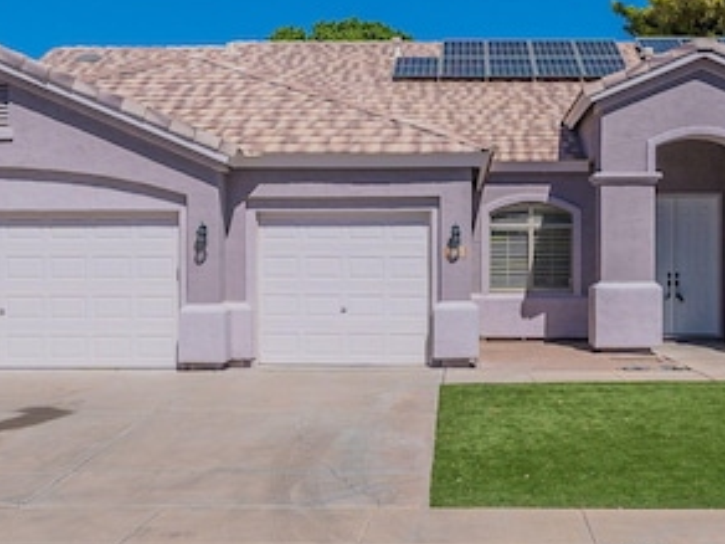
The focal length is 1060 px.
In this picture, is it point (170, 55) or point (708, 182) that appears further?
point (170, 55)

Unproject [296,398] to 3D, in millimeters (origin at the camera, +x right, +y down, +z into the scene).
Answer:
(-771, 1511, 12799)

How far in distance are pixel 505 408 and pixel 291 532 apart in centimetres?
482

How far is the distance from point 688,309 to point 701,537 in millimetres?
12078

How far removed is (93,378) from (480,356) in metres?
5.72

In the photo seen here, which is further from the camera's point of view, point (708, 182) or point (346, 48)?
point (346, 48)

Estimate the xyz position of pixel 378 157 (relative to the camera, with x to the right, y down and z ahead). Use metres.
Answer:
(0.24, -1.63, 15.06)

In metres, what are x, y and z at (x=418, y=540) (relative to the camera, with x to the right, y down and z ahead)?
(0.39, 1.81, 7.19)

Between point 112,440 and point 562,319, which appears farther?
point 562,319

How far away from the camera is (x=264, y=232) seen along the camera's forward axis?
50.8ft

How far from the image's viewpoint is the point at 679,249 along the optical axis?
18513 mm

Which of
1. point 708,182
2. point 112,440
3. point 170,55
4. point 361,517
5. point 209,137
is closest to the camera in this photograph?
point 361,517

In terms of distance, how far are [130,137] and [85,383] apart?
351cm

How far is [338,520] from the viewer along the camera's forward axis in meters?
7.75

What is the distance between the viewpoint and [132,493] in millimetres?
8648

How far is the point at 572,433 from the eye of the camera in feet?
34.2

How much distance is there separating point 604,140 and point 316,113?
4624 millimetres

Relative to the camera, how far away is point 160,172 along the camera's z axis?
15.2 meters

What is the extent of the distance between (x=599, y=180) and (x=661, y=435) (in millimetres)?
7255

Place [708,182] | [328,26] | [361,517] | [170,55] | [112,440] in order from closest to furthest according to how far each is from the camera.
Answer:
[361,517], [112,440], [708,182], [170,55], [328,26]

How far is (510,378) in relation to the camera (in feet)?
45.8

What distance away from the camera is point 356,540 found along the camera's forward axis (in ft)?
23.8

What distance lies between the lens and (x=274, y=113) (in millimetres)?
16725
